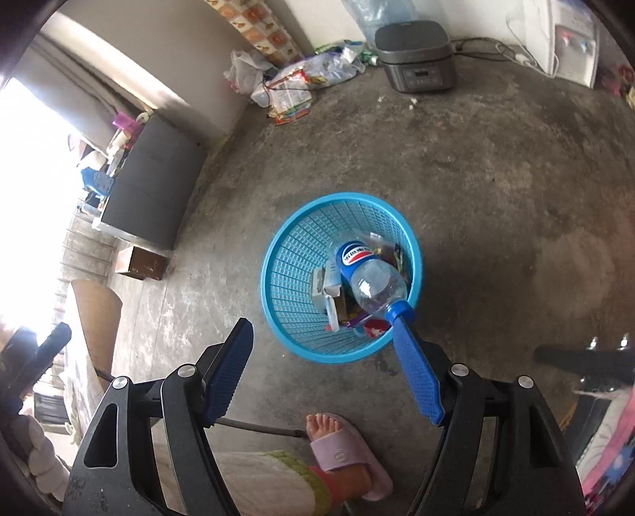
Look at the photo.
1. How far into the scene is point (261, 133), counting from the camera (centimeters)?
90.8
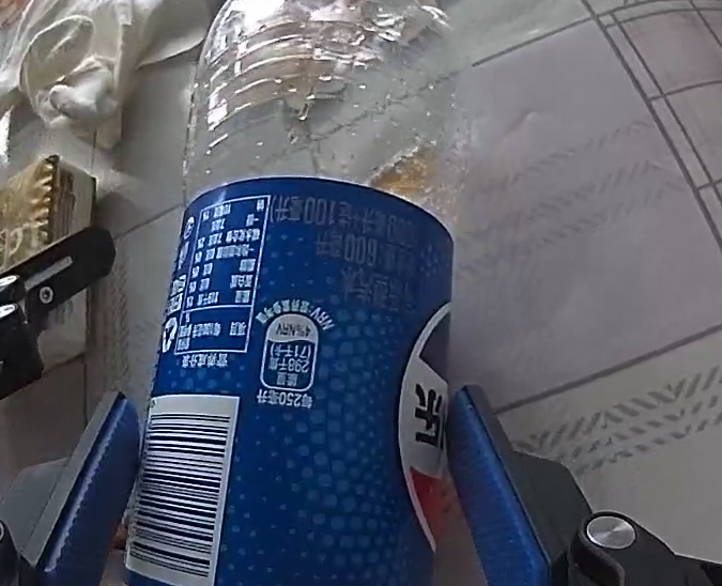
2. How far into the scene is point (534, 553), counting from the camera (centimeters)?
7.9
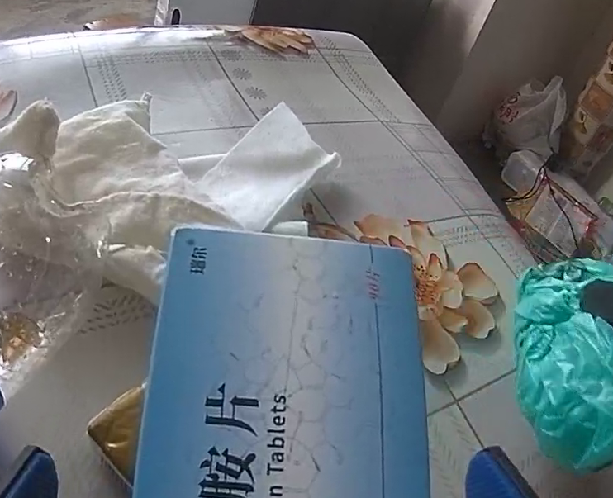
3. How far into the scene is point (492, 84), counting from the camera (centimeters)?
133.1
